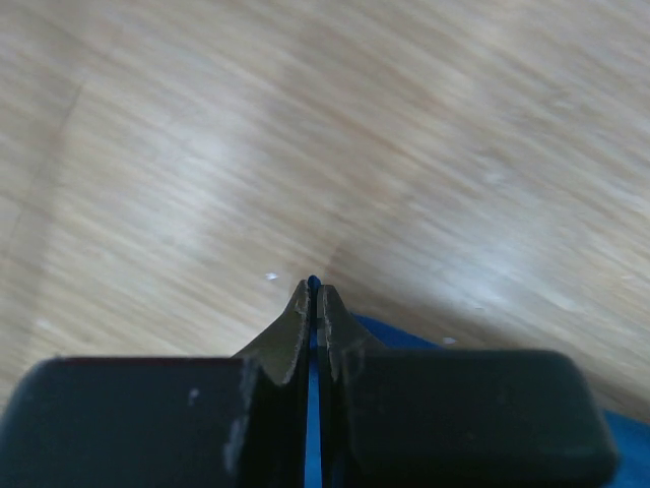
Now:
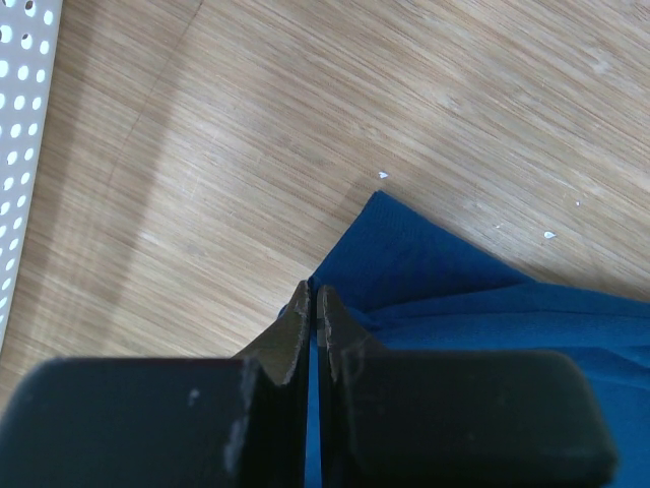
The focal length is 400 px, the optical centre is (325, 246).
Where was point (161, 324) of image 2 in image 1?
hidden
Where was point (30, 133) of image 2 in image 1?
out of view
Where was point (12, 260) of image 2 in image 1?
out of view
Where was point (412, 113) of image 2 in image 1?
[297, 216]
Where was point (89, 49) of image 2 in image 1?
out of view
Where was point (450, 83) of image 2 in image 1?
[335, 188]
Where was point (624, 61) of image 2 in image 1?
[518, 171]
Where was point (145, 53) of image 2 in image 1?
[23, 149]
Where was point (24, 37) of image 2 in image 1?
out of view
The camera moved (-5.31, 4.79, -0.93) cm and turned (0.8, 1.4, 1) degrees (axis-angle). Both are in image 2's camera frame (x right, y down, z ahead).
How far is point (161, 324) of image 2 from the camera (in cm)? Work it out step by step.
In image 1: hidden, so can't triangulate
Estimated depth ≈ 21.1 cm
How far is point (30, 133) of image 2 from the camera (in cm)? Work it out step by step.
In image 1: out of view, so can't triangulate
Estimated depth ≈ 16.6 cm
